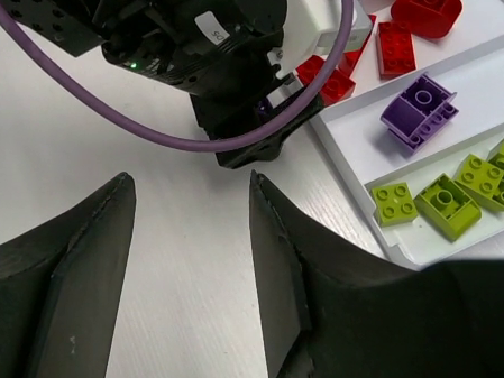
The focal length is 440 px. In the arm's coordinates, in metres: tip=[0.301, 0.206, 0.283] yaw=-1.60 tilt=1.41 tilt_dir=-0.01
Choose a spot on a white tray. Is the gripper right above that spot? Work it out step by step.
White tray: pixel (503, 57)
Where the gripper would land: (235, 306)
Gap right in the image ≈ 0.284 m
Gap up in the image ≈ 0.236 m
Image right, in the arm's axes = (cos(yaw), sin(yaw)) = (cos(-1.60), sin(-1.60)) = (-0.029, -1.000)
Image up, in the arm's axes = (-sin(yaw), cos(yaw)) = (1.000, -0.029)
Move = gap right × image right + gap up × image up = 0.284 × (-0.029, -1.000) + 0.236 × (1.000, -0.029) = (0.228, -0.291) m
New position = tip + move = (0.301, 0.206) + (0.228, -0.291) = (0.529, -0.085) m
Distance to move = √(0.228² + (-0.291)²) = 0.370 m
Lined up (within 0.02 m)? 0.370 ≥ 0.02, so no
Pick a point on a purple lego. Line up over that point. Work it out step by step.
Purple lego: pixel (418, 113)
Where the gripper would land: (235, 306)
Gap right in the image ≈ 0.163 m
Gap up in the image ≈ 0.143 m
Image right, in the arm's axes = (cos(yaw), sin(yaw)) = (cos(-1.60), sin(-1.60)) = (-0.029, -1.000)
Image up, in the arm's axes = (-sin(yaw), cos(yaw)) = (1.000, -0.029)
Move = gap right × image right + gap up × image up = 0.163 × (-0.029, -1.000) + 0.143 × (1.000, -0.029) = (0.138, -0.167) m
New position = tip + move = (0.301, 0.206) + (0.138, -0.167) = (0.439, 0.039) m
Distance to move = √(0.138² + (-0.167)²) = 0.217 m
Already lined up (within 0.02 m)? 0.217 ≥ 0.02, so no
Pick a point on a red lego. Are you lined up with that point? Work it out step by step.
Red lego: pixel (428, 9)
Where the gripper would land: (235, 306)
Gap right in the image ≈ 0.203 m
Gap up in the image ≈ 0.270 m
Image right, in the arm's axes = (cos(yaw), sin(yaw)) = (cos(-1.60), sin(-1.60)) = (-0.029, -1.000)
Image up, in the arm's axes = (-sin(yaw), cos(yaw)) = (1.000, -0.029)
Move = gap right × image right + gap up × image up = 0.203 × (-0.029, -1.000) + 0.270 × (1.000, -0.029) = (0.264, -0.211) m
New position = tip + move = (0.301, 0.206) + (0.264, -0.211) = (0.565, -0.005) m
Distance to move = √(0.264² + (-0.211)²) = 0.338 m
Lined up (within 0.02 m)? 0.338 ≥ 0.02, so no
